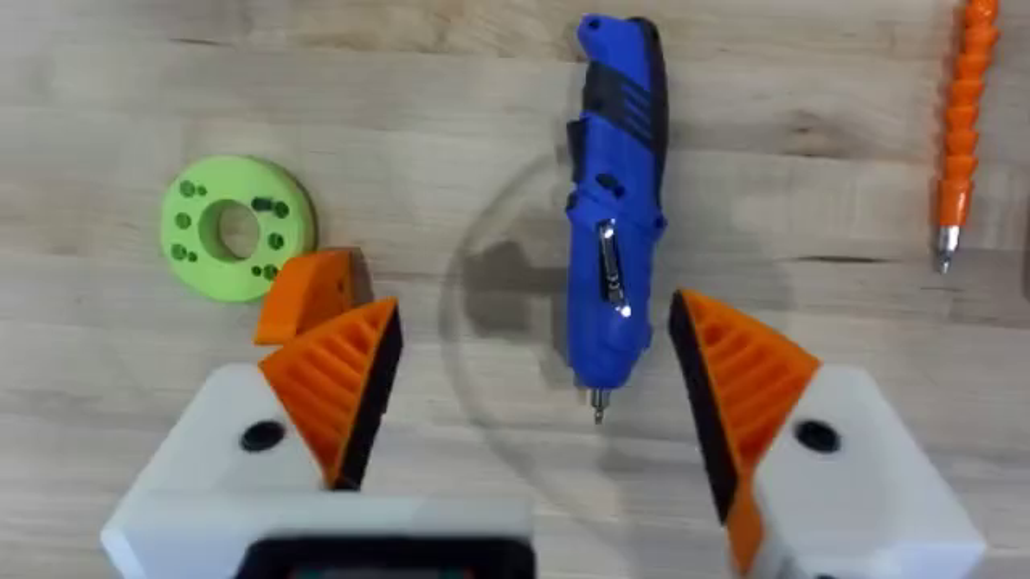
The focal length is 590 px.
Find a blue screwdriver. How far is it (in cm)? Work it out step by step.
Position in the image: (620, 127)
Edge pixels: (570, 219), (663, 219)
Size in the image = 663 - 570 = 93 px
Physical size: about 5.1 cm
Depth = focal length * physical size / size in the image = 590 * 5.1 / 93 = 32.4 cm
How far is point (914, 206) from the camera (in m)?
0.343
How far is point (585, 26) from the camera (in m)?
0.312
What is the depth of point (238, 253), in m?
0.370
